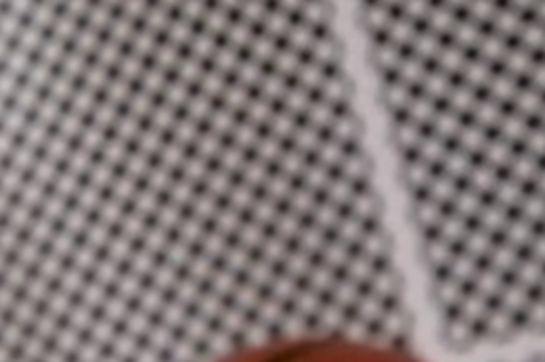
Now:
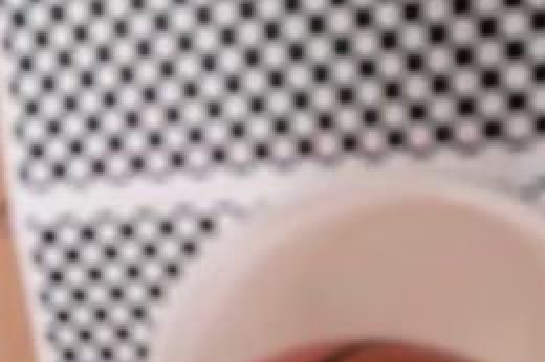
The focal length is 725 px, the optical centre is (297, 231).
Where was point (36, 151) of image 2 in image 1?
out of view
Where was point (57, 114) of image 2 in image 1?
out of view
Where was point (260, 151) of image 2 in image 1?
out of view
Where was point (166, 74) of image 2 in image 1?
out of view
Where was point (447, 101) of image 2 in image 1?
out of view
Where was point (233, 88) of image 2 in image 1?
out of view
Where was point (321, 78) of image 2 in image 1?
out of view
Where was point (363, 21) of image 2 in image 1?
out of view
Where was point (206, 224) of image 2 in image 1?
out of view
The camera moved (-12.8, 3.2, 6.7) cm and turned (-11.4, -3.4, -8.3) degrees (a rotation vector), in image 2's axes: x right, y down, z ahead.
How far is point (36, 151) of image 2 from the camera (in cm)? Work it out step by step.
Same point in image 1: out of view, so can't triangulate
Estimated depth ≈ 24.2 cm
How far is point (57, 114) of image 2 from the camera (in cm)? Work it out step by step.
Same point in image 1: out of view, so can't triangulate
Estimated depth ≈ 23.8 cm
